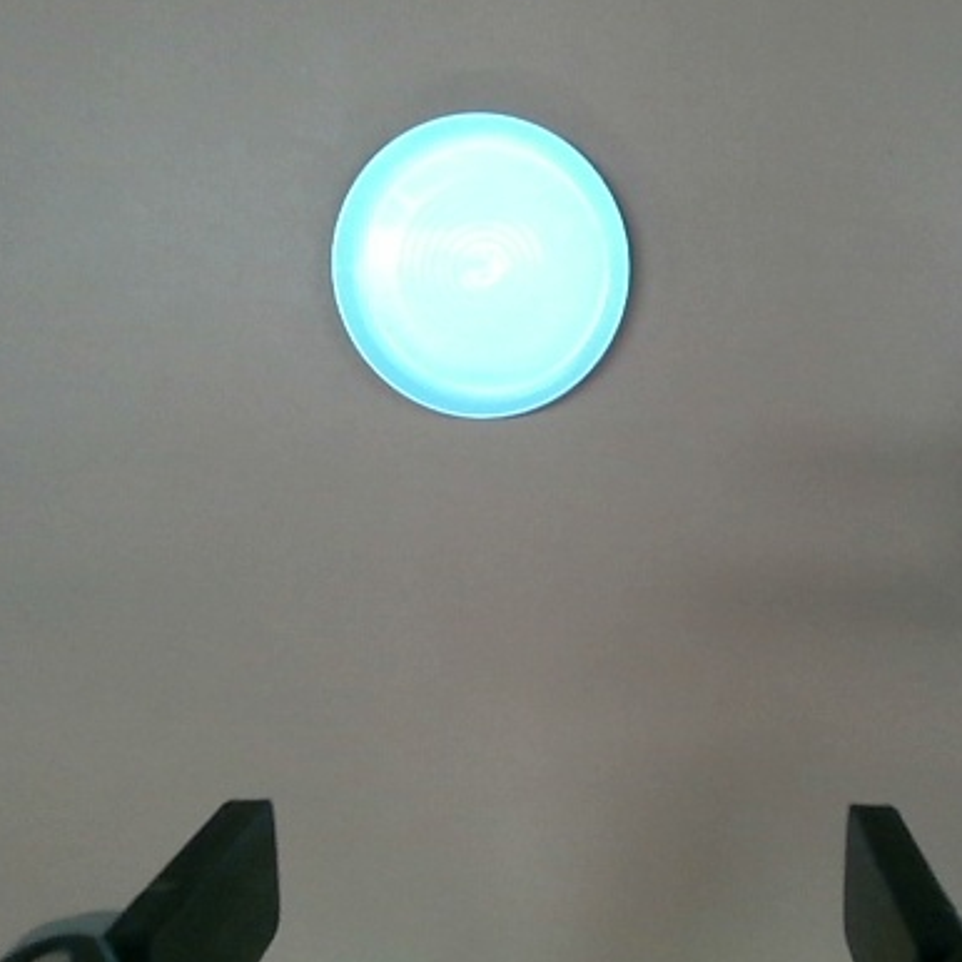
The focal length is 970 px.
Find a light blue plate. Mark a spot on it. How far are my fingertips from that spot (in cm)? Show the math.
Where the fingertips would meet: pixel (560, 859), depth ≈ 16.4 cm
Light blue plate: pixel (482, 247), depth ≈ 60.7 cm
Ahead = object depth − fingertip depth = 60.7 − 16.4 = 44.3 cm
Right of the fingertips ≈ -7.7 cm
Down from the fingertips ≈ -21.7 cm
Straight-line distance = √(ahead² + right² + down²) = √(44.3² + (-7.7)² + (-21.7)²) = 49.9 cm
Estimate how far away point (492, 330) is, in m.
0.617
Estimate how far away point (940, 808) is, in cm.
67.6
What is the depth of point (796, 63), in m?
0.592
